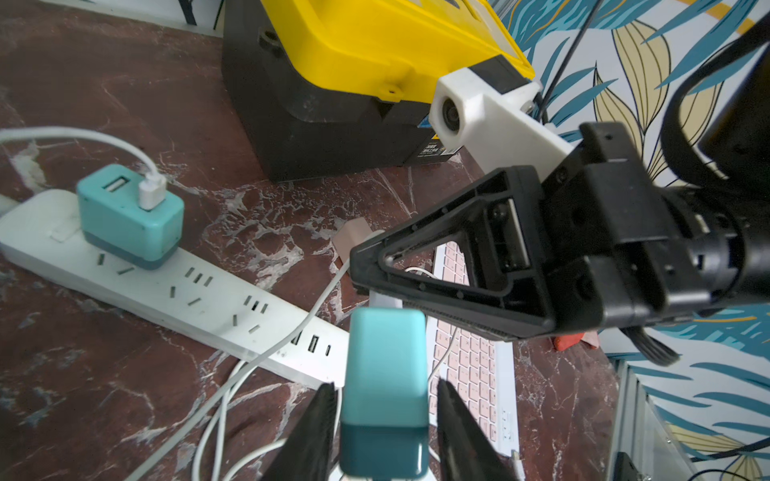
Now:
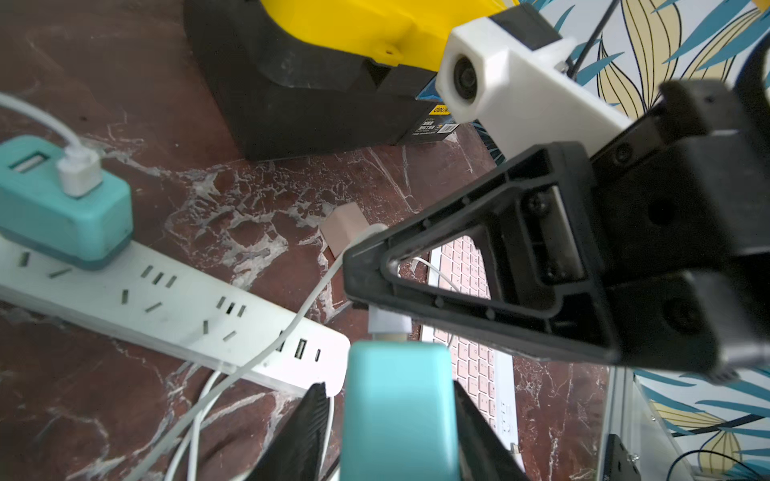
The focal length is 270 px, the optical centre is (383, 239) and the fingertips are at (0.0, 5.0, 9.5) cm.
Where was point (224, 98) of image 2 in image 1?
[253, 129]
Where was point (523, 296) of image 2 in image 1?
[487, 285]
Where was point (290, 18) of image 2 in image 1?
[311, 70]
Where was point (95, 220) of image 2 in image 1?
[160, 228]
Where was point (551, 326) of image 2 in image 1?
[505, 303]
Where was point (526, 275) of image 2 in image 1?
[492, 269]
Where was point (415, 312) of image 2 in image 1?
[404, 294]
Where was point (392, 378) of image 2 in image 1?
[382, 330]
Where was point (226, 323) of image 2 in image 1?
[251, 318]
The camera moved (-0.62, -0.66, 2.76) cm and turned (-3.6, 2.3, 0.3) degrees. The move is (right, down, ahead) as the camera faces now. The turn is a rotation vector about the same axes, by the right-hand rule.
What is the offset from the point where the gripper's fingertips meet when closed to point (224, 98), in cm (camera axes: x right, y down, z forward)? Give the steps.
Match in image 1: (253, 129)
Lens distortion: small
With the camera's turn undone = (253, 129) rotated by (3.6, -2.3, -0.3) degrees = (235, 107)
Shift in x = 235 − 224 = 11 px
Pixels from centre = 235 − 383 = -148 px
Depth = (focal length × move right − pixels from centre × move ahead) ÷ shift = (270 × (-0.62) − (-148) × 2.76) ÷ 11 = (-167.4 − (-408.48)) ÷ 11 = 241.08 ÷ 11 = 21.9 cm
Right of the camera ≈ -13.0 cm
Down from the camera ≈ -10.8 cm
Offset = (right, down, depth) − fingertips = (-13.0, -10.8, 21.9) − (0.0, 5.0, 9.5) = (-13.0, -15.8, 12.4) cm
If I closed now, would that point be between the fingertips? no
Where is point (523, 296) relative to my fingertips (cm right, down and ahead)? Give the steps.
Match in image 1: (487, 285)
Lens distortion: small
With the camera's turn undone = (487, 285) rotated by (3.6, -2.3, -0.3) degrees = (474, 267)
Shift in x = 474 − 523 = -49 px
Pixels from centre = 474 − 383 = 91 px
Depth = (focal length × move right − pixels from centre × move ahead) ÷ shift = (270 × (-0.62) − 91 × 2.76) ÷ (-49) = (-167.4 − 251.16) ÷ (-49) = -418.56 ÷ (-49) = 8.5 cm
Right of the camera = (x − centre x) × depth ÷ focal length = (523 − 383) × 8.5 ÷ 270 = 4.4 cm
Down from the camera = (y − centre y) × depth ÷ focal length = (296 − 239) × 8.5 ÷ 270 = 1.8 cm
Offset = (right, down, depth) − fingertips = (4.4, 1.8, 8.5) − (0.0, 5.0, 9.5) = (4.4, -3.2, -1.0) cm
If I closed now, would that point be between the fingertips? no
